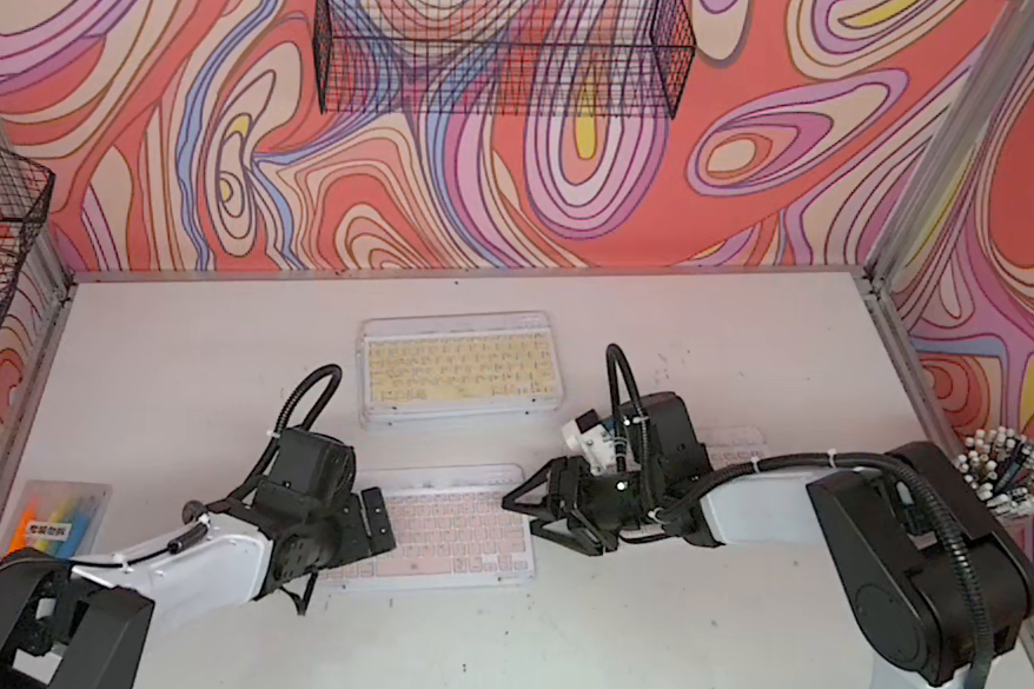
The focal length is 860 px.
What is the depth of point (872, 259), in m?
1.248
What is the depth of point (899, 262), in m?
1.221
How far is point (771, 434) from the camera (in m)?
1.056
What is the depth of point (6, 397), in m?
1.139
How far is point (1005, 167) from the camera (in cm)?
102.3
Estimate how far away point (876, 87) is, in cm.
104.8
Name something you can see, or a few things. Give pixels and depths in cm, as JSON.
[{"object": "metal cup with pencils", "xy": [1012, 470], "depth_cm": 84.4}]
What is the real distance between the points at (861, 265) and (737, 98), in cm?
37.6
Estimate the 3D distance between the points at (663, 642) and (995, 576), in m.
0.414
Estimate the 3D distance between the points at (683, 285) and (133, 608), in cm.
96.2
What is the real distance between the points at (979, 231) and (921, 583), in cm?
70.8
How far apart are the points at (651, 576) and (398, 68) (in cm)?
65.2
